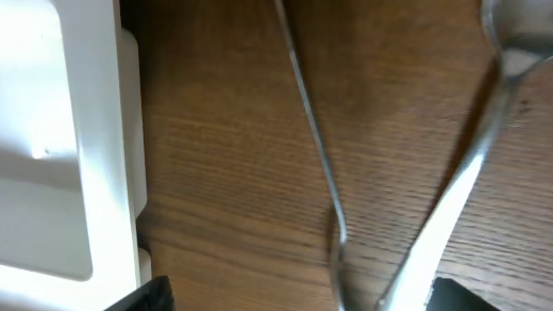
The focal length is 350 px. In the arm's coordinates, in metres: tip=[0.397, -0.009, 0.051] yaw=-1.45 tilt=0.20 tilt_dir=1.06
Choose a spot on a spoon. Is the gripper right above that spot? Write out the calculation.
Spoon: at (546, 14)
Going straight down, the gripper lands at: (324, 205)
Gap right in the image ≈ 0.074 m
Gap up in the image ≈ 0.078 m
Image right, in the arm's axes = (cos(yaw), sin(yaw)) = (cos(-1.45), sin(-1.45)) = (0.121, -0.993)
Image up, in the arm's axes = (-sin(yaw), cos(yaw)) = (0.993, 0.121)
Move = gap right * image right + gap up * image up = 0.074 * (0.121, -0.993) + 0.078 * (0.993, 0.121) = (0.086, -0.064) m
Target = tip + move = (0.397, -0.009) + (0.086, -0.064) = (0.483, -0.073) m
Length of the move = sqrt(0.086^2 + (-0.064)^2) = 0.107 m
Lined up (within 0.02 m)? 0.107 >= 0.02, so no
